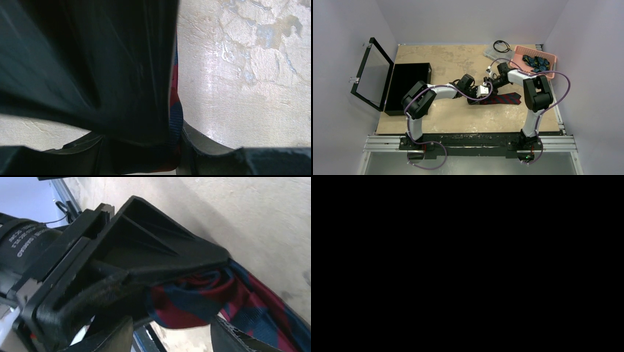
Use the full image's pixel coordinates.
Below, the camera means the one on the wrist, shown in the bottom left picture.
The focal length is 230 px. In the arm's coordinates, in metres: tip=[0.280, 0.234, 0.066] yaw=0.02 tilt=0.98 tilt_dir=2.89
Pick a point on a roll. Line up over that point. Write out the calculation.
Roll: pixel (189, 301)
Going straight down, the gripper lands at: (233, 287)
Gap right in the image ~ -0.005 m
Gap up in the image ~ 0.002 m
Image right, in the arm's axes = (cos(yaw), sin(yaw)) = (cos(0.02), sin(0.02)) = (1.000, 0.020)
Image up, in the arm's axes = (-sin(yaw), cos(yaw)) = (-0.020, 1.000)
Move = gap right * image right + gap up * image up = -0.005 * (1.000, 0.020) + 0.002 * (-0.020, 1.000) = (-0.005, 0.002) m
Goal = tip + move = (0.280, 0.234) + (-0.005, 0.002) = (0.275, 0.236) m
Length of the move = sqrt((-0.005)**2 + 0.002**2) = 0.005 m
Already lined up (within 0.02 m)? 0.005 < 0.02, so yes
